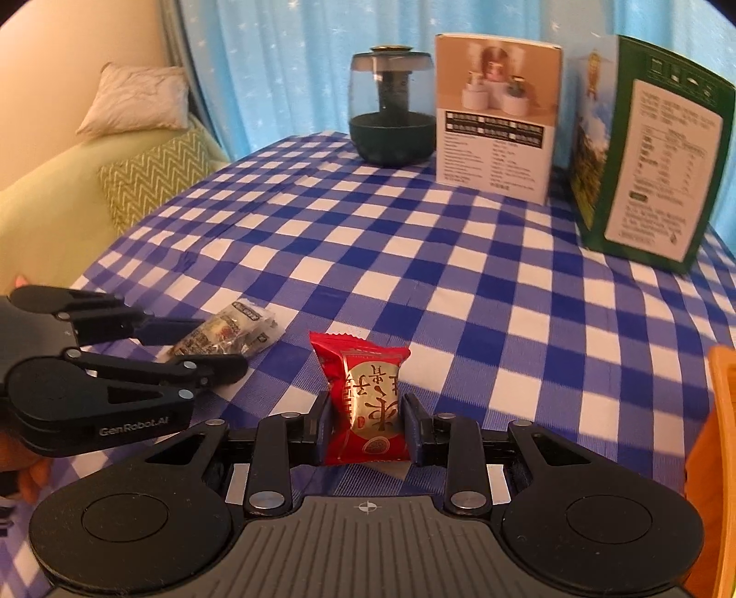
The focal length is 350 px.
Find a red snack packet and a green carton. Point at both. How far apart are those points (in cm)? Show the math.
Red snack packet: at (361, 370), depth ≈ 12.9 cm
Green carton: at (624, 175), depth ≈ 20.7 cm
Difference across the image ≈ 25.6 cm
Depth difference = 20.7 − 12.9 = 7.8 cm
Total distance = √(difference across the image² + depth difference²) = √(25.6² + 7.8²) = 26.8 cm
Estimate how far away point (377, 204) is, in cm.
34.7
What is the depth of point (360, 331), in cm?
22.2
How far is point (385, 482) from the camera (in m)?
0.153
